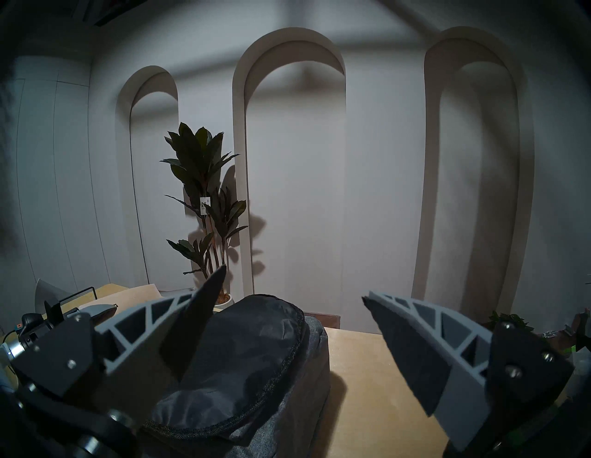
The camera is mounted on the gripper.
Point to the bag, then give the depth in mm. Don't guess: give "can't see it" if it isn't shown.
(306,368), 285 millimeters

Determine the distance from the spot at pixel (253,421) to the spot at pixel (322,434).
Taking depth into account, the spot at pixel (253,421) and the spot at pixel (322,434) are 211 millimeters apart.

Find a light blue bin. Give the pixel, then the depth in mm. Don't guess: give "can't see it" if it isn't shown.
can't see it

